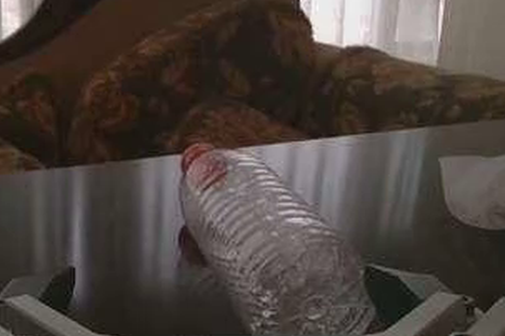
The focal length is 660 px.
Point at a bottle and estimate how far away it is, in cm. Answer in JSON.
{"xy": [290, 271], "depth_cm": 29.2}
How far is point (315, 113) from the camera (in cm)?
175.8
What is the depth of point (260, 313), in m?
0.298
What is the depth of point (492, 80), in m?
1.431
